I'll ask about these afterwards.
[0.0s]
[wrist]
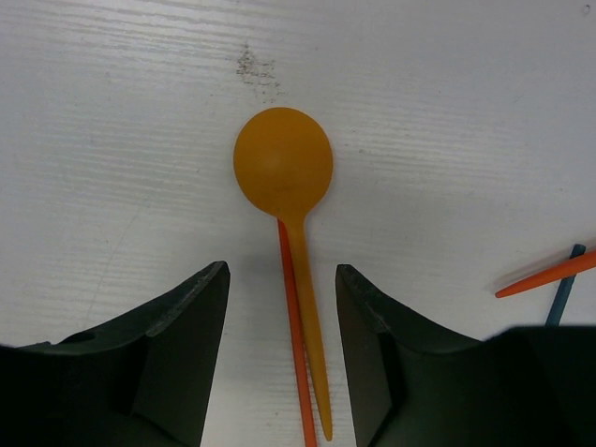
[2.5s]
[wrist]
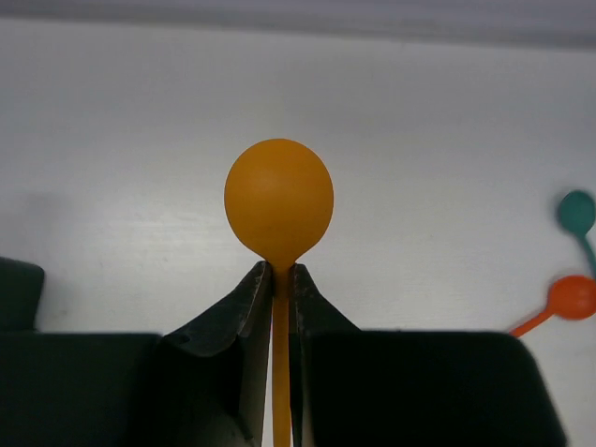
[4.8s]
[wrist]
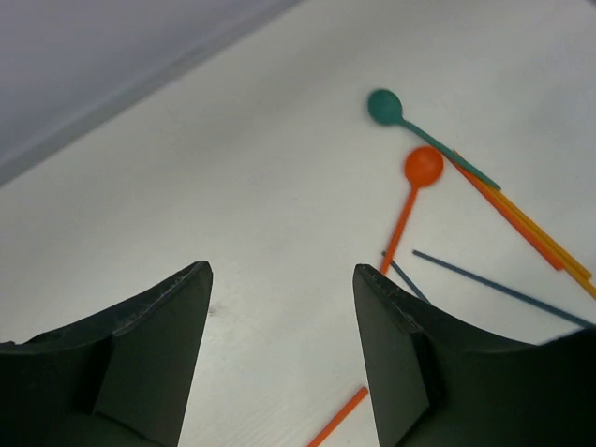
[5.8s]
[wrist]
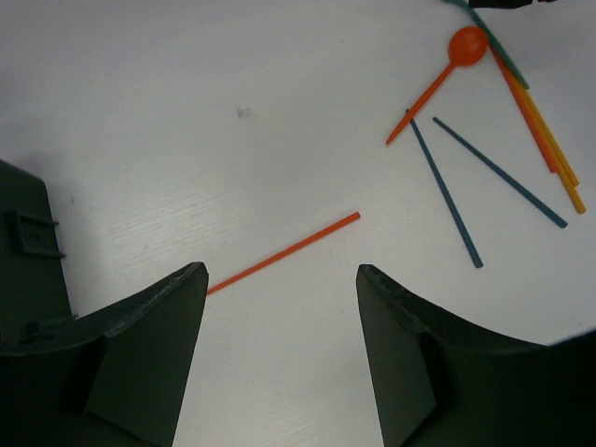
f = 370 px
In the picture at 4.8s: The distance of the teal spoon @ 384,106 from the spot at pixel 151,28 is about 27.6 cm.
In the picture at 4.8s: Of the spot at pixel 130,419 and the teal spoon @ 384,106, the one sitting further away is the teal spoon @ 384,106.
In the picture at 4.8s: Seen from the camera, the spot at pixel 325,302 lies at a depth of 35.8 cm.
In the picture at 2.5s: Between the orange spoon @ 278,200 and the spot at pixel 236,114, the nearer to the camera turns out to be the orange spoon @ 278,200.
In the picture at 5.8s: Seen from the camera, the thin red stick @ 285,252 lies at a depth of 36.5 cm.
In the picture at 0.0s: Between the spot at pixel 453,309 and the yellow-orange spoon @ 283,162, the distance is 11.5 cm.
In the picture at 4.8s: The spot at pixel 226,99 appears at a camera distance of 43.0 cm.
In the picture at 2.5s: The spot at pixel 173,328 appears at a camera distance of 29.4 cm.
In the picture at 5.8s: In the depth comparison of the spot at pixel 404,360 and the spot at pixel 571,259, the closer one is the spot at pixel 404,360.
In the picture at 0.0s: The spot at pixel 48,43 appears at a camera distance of 13.6 cm.
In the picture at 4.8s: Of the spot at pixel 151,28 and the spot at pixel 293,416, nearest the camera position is the spot at pixel 293,416.
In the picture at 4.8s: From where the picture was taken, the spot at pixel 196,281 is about 12.9 cm away.
